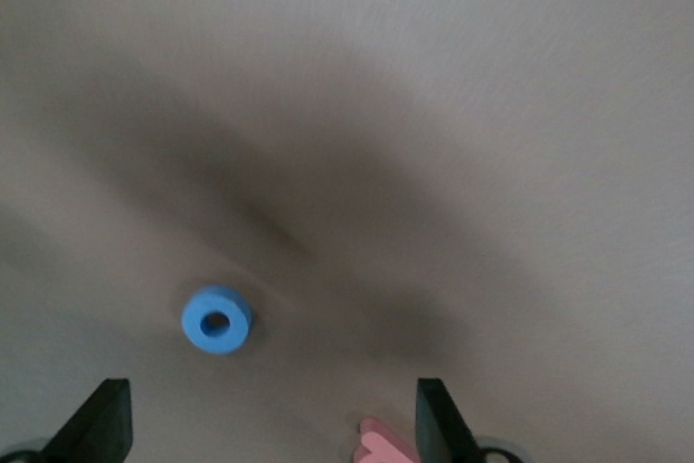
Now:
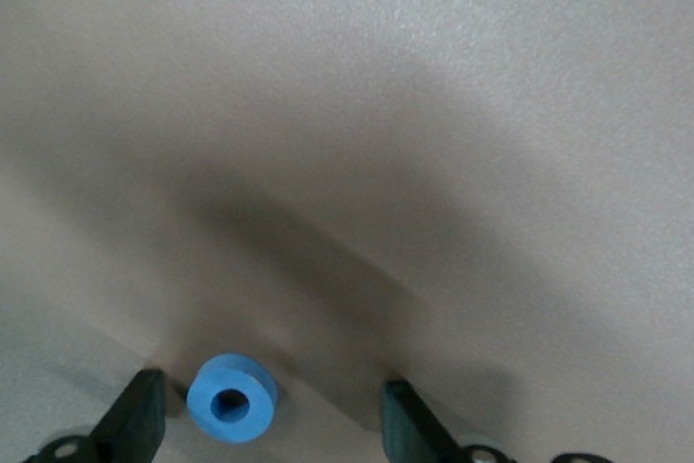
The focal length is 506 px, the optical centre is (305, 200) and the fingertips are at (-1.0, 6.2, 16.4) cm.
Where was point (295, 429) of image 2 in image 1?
[266, 342]
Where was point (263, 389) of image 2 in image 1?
[241, 312]
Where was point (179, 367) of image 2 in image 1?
[174, 293]
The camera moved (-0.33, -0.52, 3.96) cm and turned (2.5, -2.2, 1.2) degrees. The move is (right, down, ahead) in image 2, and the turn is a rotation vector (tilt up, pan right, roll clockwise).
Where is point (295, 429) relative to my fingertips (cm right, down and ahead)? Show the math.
Match in image 1: (266, 342)
Lens distortion: small
Without the rotation = (266, 342) rotated by (-2.5, 2.2, -1.2) degrees = (288, 366)
Parallax in y = 366 - 429 = -63 px
Pixels from centre = 366 - 200 = 166 px
Depth = (focal length * move down - pixels from centre * move ahead) / parallax = (506 * (-0.52) - 166 * 3.96) / (-63) = (-263.12 - 657.36) / (-63) = -920.48 / (-63) = 14.6 cm
Right of the camera = (x - centre x) * depth / focal length = (295 - 305) * 14.6 / 506 = -0.3 cm
Down from the camera = (y - centre y) * depth / focal length = (429 - 200) * 14.6 / 506 = 6.6 cm
Offset = (right, down, depth) - fingertips = (-0.3, 6.6, 14.6) - (-1.0, 6.2, 16.4) = (0.7, 0.4, -1.8) cm
Between the fingers? yes
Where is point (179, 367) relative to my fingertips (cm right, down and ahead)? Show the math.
Match in image 1: (174, 293)
Lens distortion: small
Without the rotation = (174, 293) rotated by (-2.5, 2.2, -1.2) degrees = (196, 318)
Parallax in y = 318 - 367 = -49 px
Pixels from centre = 318 - 200 = 118 px
Depth = (focal length * move down - pixels from centre * move ahead) / parallax = (506 * (-0.52) - 118 * 3.96) / (-49) = (-263.12 - 467.28) / (-49) = -730.4 / (-49) = 14.9 cm
Right of the camera = (x - centre x) * depth / focal length = (179 - 305) * 14.9 / 506 = -3.7 cm
Down from the camera = (y - centre y) * depth / focal length = (367 - 200) * 14.9 / 506 = 4.9 cm
Offset = (right, down, depth) - fingertips = (-3.7, 4.9, 14.9) - (-1.0, 6.2, 16.4) = (-2.7, -1.3, -1.5) cm
Between the fingers? maybe
